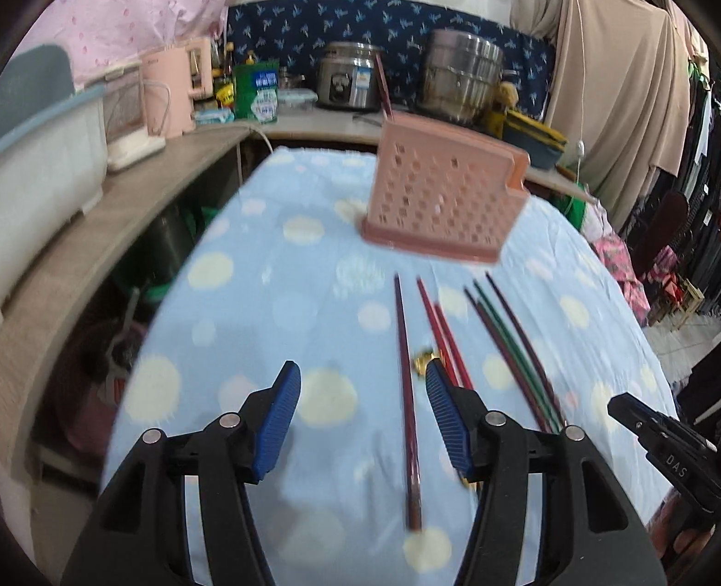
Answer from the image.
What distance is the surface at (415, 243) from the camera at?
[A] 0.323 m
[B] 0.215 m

A

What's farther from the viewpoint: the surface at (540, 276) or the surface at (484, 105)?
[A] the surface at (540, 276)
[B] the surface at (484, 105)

B

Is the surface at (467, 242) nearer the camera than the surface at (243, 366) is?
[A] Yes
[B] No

B

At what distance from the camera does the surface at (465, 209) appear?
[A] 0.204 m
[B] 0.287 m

B

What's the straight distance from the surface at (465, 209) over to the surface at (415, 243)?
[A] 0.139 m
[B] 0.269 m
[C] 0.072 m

C

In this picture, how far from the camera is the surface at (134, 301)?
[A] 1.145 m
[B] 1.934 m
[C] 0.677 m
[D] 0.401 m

D

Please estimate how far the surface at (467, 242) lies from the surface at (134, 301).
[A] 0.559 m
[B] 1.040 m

A

